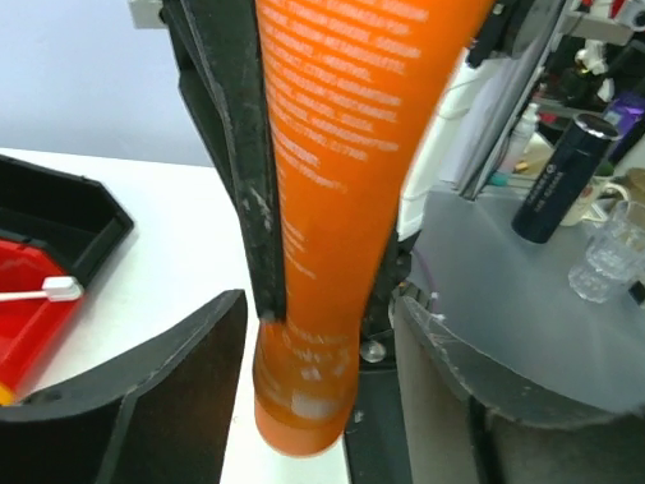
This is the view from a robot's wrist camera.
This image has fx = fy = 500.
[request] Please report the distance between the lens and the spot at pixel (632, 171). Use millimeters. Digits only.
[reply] 2215
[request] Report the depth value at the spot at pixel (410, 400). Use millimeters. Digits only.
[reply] 111
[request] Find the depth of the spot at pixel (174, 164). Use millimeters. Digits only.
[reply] 769
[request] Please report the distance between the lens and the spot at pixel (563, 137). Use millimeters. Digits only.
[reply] 712
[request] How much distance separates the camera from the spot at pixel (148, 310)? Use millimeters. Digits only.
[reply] 564
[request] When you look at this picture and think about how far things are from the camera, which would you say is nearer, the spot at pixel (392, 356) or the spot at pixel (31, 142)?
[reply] spot at pixel (392, 356)
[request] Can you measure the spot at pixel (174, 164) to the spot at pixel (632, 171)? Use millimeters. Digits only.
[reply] 2183
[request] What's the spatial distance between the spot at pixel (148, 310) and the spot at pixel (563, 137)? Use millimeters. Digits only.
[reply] 605
